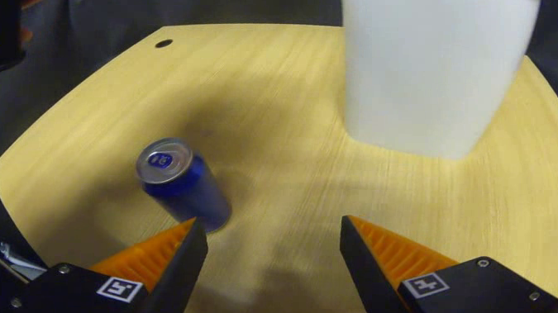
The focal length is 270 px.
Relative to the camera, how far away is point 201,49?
49.0cm

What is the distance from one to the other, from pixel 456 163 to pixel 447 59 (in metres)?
0.155

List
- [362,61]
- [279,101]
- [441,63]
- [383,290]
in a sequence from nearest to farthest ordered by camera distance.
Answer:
[383,290], [441,63], [362,61], [279,101]

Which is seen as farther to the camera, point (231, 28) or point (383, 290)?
point (231, 28)

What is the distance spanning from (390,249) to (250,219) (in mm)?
170

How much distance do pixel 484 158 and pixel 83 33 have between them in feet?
3.212

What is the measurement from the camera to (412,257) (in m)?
0.105

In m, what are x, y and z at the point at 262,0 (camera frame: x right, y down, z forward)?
(-0.033, -0.371, 0.469)

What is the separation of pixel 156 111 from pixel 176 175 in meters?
0.246

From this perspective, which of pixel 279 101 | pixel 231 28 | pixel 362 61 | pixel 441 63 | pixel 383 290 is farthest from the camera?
pixel 231 28

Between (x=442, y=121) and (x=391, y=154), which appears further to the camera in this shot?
(x=391, y=154)

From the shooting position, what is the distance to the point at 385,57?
20.4 centimetres

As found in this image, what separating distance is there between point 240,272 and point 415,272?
0.579 feet

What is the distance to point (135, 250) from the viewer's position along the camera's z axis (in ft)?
0.369

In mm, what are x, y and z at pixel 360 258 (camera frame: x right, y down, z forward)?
(39, 58, 117)

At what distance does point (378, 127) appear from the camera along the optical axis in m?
0.278

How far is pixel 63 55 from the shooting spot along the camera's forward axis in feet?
1.913

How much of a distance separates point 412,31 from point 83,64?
2.959 ft

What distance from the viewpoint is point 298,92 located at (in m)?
0.374

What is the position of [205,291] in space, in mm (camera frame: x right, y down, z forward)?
(-66, 149, 217)

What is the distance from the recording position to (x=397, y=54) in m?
0.196

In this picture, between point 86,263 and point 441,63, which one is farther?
point 86,263

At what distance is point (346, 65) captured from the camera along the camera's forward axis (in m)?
0.251
